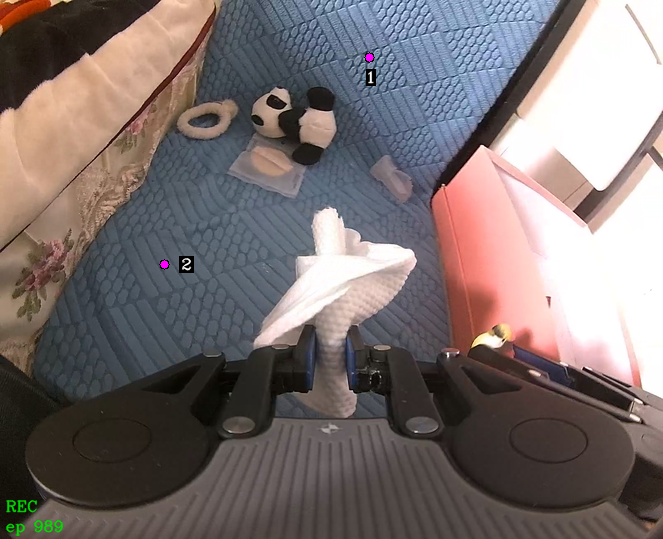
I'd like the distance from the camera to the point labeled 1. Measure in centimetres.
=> 30.5 cm.
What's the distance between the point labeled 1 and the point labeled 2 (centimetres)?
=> 31.1 cm.
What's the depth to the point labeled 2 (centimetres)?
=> 23.5 cm.
